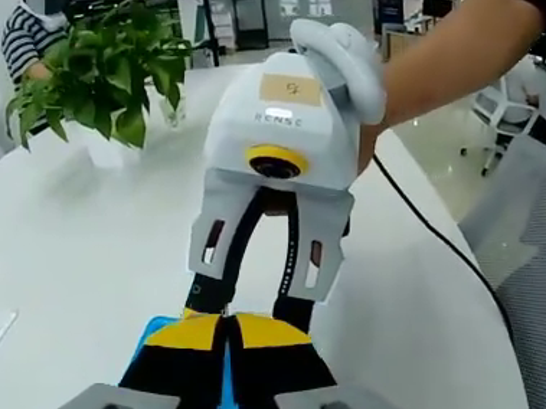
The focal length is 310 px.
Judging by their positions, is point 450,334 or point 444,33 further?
point 450,334

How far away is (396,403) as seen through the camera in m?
0.207

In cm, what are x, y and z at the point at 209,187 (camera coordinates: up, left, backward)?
(1.0, 3.8, -18.0)

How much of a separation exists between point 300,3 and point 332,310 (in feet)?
21.064

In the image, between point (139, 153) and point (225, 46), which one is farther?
point (225, 46)

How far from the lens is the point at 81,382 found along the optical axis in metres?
0.214

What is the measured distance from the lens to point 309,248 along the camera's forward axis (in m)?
0.170

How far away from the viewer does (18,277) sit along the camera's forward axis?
315 millimetres

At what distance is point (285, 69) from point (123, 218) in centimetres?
40.7

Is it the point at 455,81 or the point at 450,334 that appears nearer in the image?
the point at 455,81

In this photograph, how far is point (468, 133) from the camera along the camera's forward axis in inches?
107.94

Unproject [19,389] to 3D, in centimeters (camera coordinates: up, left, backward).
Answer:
(-20.3, 24.4, -18.5)

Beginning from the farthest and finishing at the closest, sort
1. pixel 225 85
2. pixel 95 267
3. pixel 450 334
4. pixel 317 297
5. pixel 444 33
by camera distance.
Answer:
pixel 225 85 → pixel 95 267 → pixel 450 334 → pixel 444 33 → pixel 317 297

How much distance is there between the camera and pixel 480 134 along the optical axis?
2.709 meters

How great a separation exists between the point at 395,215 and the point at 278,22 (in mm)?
6238

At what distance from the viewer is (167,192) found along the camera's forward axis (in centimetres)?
50.3

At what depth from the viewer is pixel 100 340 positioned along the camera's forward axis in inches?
10.19

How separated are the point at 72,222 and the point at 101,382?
30.9cm

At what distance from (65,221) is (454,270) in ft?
1.932

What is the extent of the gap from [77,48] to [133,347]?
0.522 meters

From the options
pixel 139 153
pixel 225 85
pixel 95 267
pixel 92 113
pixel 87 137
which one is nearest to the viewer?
pixel 95 267

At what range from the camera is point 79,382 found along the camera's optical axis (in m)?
0.213

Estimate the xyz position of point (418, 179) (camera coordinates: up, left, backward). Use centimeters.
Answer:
(3.9, -26.2, -50.0)
